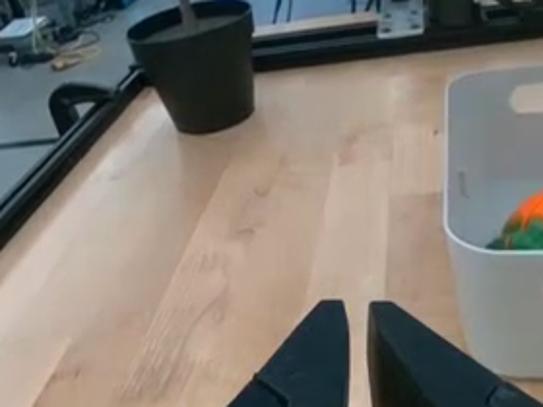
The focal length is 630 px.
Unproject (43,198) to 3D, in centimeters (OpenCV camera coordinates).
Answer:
(-19.6, -0.4, 55.4)

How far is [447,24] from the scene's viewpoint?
653 millimetres

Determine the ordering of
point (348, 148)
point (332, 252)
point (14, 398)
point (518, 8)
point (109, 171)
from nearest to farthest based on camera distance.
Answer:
point (14, 398)
point (332, 252)
point (348, 148)
point (109, 171)
point (518, 8)

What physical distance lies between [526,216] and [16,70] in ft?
13.518

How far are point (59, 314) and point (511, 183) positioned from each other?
1.009ft

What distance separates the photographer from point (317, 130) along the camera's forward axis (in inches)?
21.78

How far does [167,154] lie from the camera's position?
57.6cm

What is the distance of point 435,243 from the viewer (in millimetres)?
383

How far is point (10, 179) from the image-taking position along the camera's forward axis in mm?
2581

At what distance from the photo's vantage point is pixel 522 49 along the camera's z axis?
608 mm

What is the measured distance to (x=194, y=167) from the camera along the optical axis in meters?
0.542

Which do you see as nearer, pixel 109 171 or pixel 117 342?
pixel 117 342

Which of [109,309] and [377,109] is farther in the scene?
[377,109]

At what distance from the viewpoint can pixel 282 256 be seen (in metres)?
0.407

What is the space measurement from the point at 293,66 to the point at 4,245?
353 mm

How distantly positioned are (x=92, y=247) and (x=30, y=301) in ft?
0.202

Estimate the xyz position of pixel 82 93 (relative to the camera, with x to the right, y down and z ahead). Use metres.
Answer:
(-0.199, -0.115, 0.678)

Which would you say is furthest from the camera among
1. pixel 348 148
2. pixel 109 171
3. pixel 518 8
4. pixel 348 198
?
pixel 518 8

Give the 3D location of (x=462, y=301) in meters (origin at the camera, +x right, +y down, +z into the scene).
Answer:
(0.087, 0.045, 0.280)

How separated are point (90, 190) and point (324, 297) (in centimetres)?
27.0

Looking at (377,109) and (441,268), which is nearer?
(441,268)

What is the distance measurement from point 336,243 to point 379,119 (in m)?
0.178

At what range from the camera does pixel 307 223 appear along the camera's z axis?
0.432 metres
